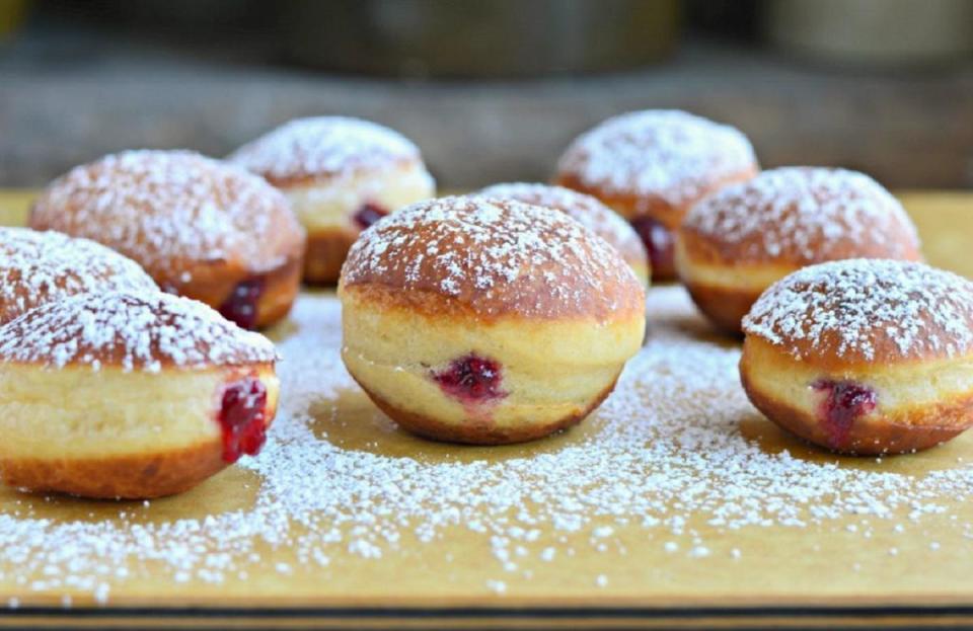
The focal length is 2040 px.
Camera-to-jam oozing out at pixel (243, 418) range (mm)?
Roughly 501 millimeters.
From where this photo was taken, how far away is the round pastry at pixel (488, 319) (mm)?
Roughly 529 millimeters.
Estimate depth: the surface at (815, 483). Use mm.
Roughly 525 millimeters.
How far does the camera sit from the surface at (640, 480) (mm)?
Roughly 526 millimeters.
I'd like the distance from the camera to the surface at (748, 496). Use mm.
Roughly 515 millimeters.
